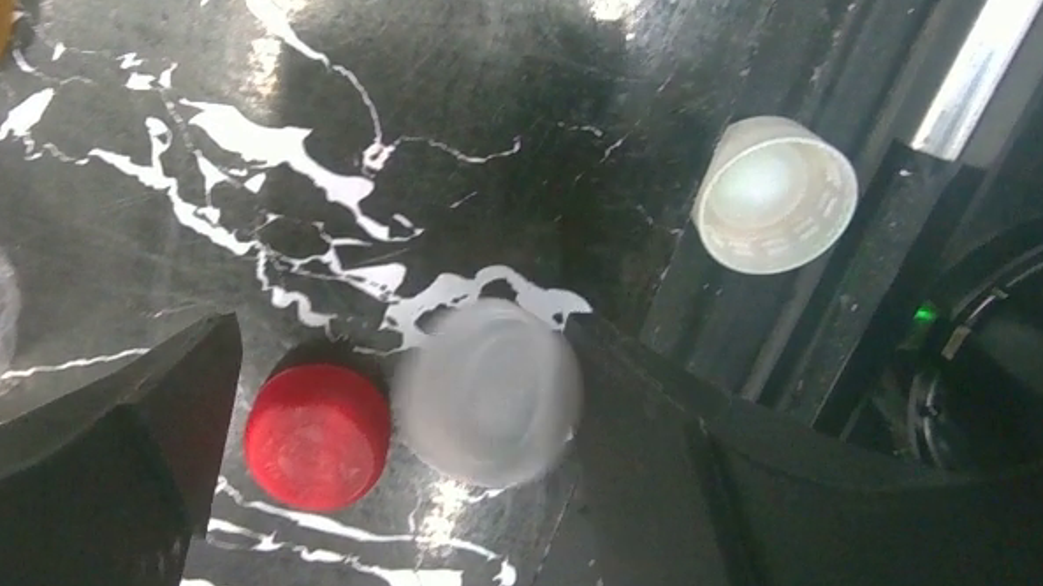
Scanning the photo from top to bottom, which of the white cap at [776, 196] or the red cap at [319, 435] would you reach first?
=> the white cap
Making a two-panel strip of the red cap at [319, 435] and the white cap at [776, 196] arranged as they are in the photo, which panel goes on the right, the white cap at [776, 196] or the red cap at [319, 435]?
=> the white cap
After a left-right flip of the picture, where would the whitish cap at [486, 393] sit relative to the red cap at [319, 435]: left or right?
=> left
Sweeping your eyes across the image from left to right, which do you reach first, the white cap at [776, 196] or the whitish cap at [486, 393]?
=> the whitish cap
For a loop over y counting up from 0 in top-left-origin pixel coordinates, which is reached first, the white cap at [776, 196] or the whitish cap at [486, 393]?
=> the white cap
